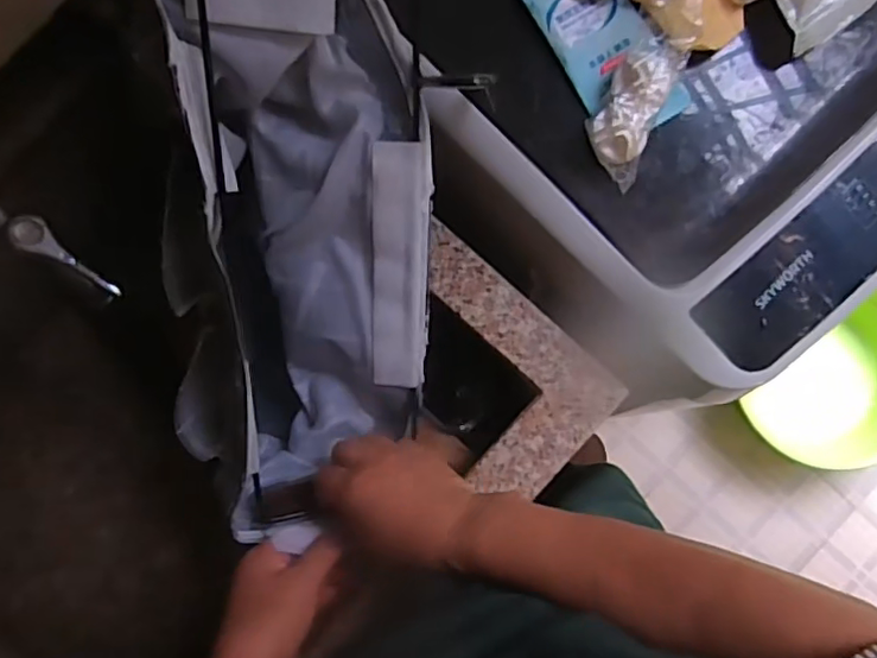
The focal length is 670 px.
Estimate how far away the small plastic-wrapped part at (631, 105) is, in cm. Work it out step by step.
Opposite edges: (669, 41), (602, 167)
Physical size ≈ 8.9 cm
Size in pixels = sqrt((669 - 602)^2 + (167 - 41)^2) = 143 px
Depth = focal length * physical size / size in pixels = 670 * 8.9 / 143 = 41.7 cm
